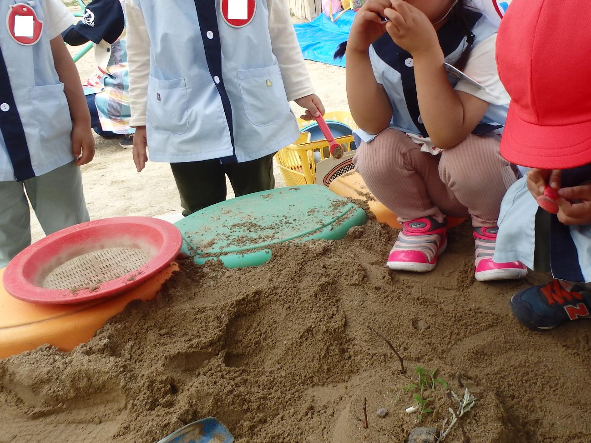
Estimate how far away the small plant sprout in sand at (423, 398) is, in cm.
115.5
